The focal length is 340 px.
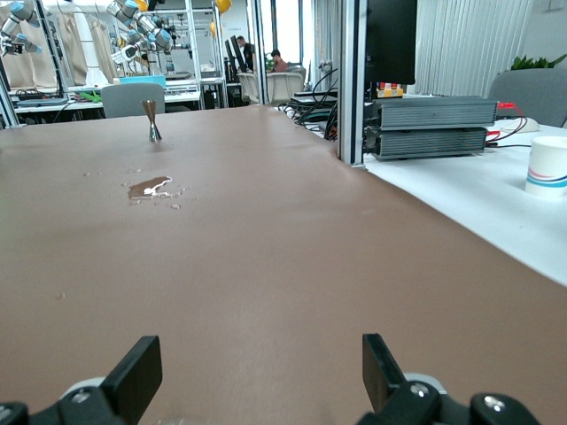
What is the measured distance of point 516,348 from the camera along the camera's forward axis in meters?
0.26

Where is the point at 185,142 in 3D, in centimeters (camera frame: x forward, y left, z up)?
(100.8, 29.4, 21.1)

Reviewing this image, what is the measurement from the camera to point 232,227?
0.48 meters

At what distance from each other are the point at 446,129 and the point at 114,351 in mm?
744

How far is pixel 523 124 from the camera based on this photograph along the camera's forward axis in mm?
772

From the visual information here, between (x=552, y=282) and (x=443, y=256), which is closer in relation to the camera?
(x=552, y=282)

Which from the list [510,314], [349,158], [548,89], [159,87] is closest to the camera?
[510,314]

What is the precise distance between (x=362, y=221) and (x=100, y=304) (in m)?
0.33

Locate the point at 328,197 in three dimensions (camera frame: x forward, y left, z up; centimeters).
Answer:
(55.8, -6.9, 2.7)

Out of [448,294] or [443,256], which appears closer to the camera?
[448,294]

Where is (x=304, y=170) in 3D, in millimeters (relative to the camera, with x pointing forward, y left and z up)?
(696, -38, 88)

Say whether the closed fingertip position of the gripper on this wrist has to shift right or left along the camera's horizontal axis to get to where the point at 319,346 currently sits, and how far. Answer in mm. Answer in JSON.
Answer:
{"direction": "right", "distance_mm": 38}

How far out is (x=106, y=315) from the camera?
12.56 inches

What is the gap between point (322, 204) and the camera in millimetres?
532

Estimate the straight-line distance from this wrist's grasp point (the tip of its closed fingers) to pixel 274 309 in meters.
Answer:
0.15

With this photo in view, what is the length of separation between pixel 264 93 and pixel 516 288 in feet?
5.18

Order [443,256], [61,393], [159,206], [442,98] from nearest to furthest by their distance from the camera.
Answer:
[61,393] → [443,256] → [159,206] → [442,98]

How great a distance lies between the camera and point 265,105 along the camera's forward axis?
172.1cm

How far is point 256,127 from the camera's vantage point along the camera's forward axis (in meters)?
1.18

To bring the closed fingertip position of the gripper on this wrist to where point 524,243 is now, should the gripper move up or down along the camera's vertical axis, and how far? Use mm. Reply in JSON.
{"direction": "up", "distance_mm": 24}

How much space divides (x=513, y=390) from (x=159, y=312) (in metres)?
0.29

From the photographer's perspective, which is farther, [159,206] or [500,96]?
[500,96]

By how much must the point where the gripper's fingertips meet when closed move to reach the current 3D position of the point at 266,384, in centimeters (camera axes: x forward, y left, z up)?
(7.8, 0.3, -6.1)

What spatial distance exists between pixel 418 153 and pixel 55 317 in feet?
2.38

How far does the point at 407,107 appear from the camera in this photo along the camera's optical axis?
0.73 m

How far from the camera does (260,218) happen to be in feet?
1.63
